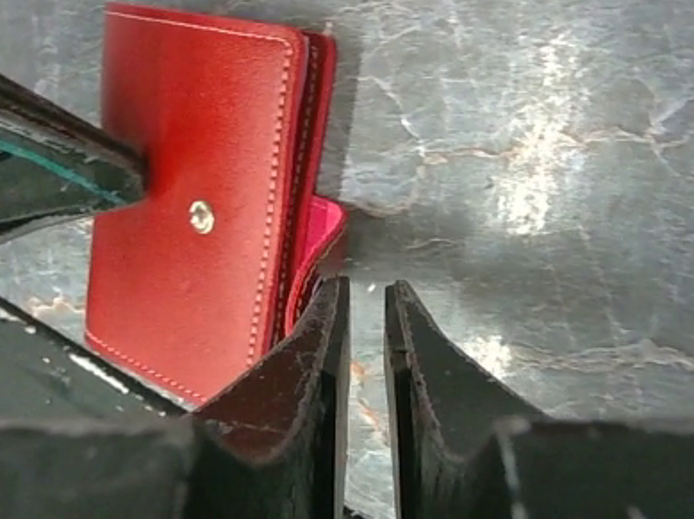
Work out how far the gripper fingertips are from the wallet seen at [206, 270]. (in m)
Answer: 0.057 meters in a straight line.
